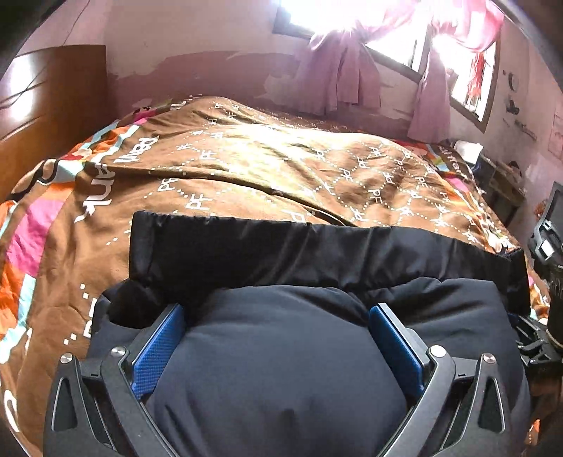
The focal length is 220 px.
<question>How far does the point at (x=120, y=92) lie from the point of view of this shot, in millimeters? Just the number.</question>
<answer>743</answer>
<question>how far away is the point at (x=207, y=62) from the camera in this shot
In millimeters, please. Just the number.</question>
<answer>770</answer>
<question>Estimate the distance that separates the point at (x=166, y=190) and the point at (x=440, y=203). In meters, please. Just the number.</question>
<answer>0.518</answer>
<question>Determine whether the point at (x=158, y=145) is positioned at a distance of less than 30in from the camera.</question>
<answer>yes</answer>
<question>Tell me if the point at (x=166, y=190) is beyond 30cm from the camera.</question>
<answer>no</answer>
